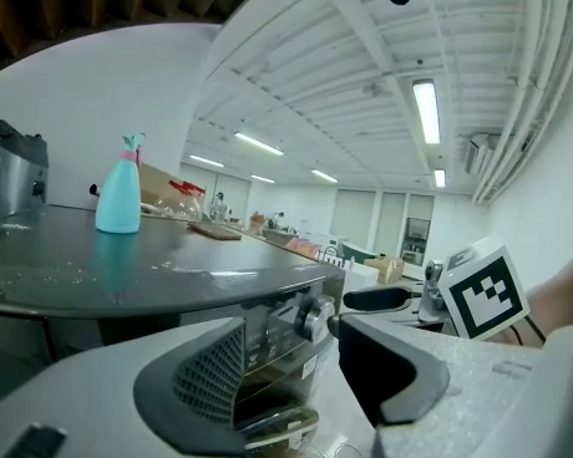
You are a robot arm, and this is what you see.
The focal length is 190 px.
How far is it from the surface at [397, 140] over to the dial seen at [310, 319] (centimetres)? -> 366.5 cm
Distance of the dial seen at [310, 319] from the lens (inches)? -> 9.5 in
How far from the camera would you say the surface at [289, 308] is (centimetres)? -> 21.5 cm
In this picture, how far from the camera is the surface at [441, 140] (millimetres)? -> 2317 mm
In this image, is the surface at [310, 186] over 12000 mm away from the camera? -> No
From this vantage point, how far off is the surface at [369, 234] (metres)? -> 4.831 m
